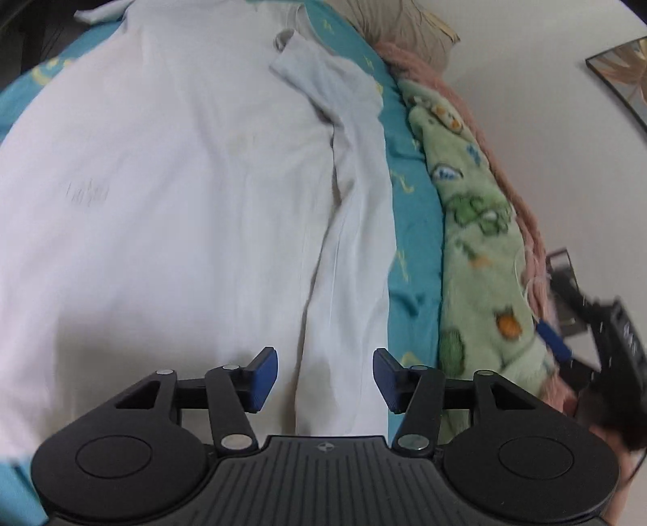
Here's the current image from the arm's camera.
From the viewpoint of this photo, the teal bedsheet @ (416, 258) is 19 in away.
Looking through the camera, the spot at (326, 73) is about 16 in away.
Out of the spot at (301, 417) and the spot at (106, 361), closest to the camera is the spot at (106, 361).
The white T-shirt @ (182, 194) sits 8 in from the camera.
